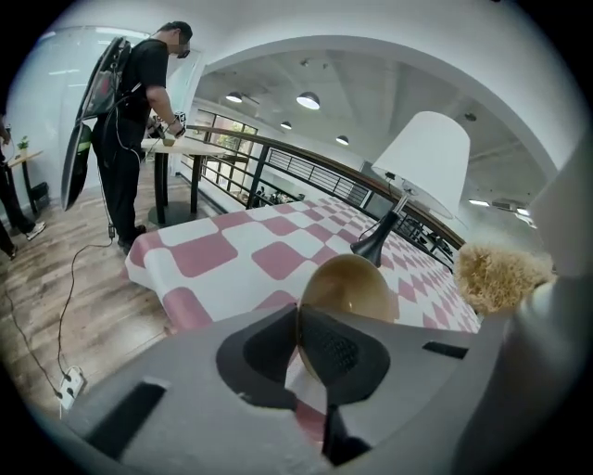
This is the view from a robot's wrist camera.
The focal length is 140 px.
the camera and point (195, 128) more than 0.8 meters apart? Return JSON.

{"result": true}

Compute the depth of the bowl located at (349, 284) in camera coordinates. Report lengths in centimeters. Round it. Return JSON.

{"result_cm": 14}

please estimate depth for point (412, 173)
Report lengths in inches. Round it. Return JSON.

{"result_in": 7}

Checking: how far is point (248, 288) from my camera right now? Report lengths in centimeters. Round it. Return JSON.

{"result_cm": 16}

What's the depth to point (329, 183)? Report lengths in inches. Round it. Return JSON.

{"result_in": 259}

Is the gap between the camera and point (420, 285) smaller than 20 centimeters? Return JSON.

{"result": false}

